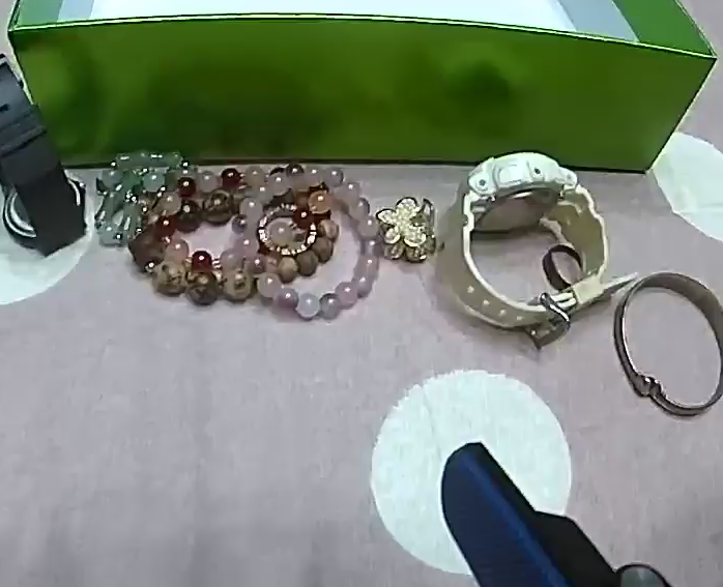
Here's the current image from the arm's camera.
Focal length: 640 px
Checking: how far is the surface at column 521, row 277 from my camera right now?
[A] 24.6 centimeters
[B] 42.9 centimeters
A
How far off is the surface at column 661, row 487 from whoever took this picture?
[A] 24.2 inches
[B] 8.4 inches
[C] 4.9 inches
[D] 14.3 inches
B
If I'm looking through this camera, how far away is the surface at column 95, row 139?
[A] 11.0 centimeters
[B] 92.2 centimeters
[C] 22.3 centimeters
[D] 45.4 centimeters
C
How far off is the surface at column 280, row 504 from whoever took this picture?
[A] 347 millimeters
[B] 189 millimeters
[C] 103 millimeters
B
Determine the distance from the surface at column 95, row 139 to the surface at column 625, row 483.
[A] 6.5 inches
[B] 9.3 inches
B
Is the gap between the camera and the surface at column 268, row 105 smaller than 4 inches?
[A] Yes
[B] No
B
